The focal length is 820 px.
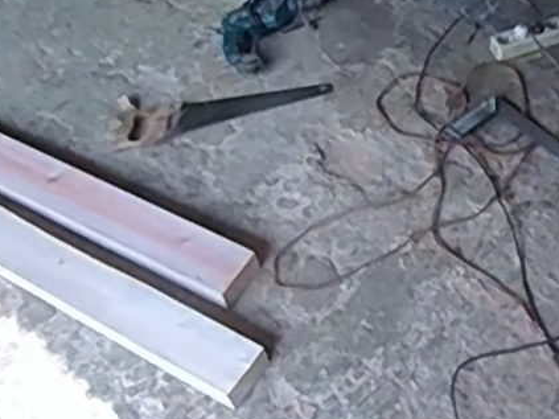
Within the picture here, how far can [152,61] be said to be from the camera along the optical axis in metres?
2.174

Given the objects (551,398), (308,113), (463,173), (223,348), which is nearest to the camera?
(551,398)

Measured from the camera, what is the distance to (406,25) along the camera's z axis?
81.56 inches

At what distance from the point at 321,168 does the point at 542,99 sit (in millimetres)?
537

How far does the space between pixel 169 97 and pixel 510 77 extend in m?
0.827

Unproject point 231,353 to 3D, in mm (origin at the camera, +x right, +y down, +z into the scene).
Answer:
(-81, 265, 1525)

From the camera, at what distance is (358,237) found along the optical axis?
1.706 metres

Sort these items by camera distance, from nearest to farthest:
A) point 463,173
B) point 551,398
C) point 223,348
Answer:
1. point 551,398
2. point 223,348
3. point 463,173

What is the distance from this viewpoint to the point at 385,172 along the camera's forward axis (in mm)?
1801

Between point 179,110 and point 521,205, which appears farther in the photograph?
point 179,110

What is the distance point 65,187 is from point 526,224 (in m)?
0.997

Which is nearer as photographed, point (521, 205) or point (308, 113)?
point (521, 205)

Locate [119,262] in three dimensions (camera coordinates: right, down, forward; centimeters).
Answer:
(-31.5, 10.9, 173.6)

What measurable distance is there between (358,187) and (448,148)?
0.220 m

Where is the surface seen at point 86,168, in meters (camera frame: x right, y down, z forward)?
(-0.427, -0.092, 1.969)

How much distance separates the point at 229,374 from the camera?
1.493 meters

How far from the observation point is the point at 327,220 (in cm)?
175.2

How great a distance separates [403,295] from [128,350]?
541 millimetres

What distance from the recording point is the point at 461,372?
1467 millimetres

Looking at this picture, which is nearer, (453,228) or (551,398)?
(551,398)

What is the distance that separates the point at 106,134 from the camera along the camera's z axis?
2.013 meters

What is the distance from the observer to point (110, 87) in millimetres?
2180

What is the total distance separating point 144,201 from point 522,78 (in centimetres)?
90.9
